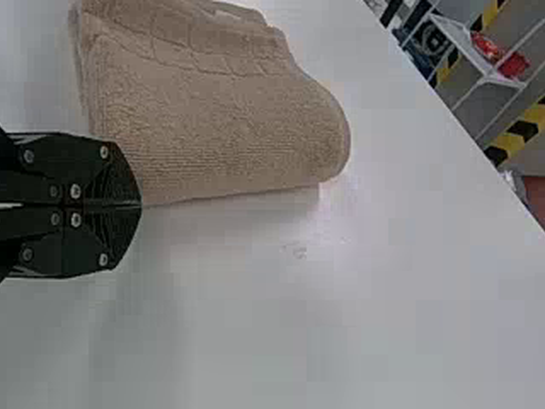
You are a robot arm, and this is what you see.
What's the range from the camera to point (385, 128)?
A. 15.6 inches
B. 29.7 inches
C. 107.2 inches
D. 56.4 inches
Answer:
A. 15.6 inches
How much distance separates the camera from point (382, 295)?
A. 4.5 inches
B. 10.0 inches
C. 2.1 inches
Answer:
B. 10.0 inches
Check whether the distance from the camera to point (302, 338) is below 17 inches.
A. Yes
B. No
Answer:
A. Yes
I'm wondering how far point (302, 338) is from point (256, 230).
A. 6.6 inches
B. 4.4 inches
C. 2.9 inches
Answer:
C. 2.9 inches
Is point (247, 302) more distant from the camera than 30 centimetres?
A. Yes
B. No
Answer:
B. No
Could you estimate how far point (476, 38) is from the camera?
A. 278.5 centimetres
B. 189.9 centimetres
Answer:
B. 189.9 centimetres
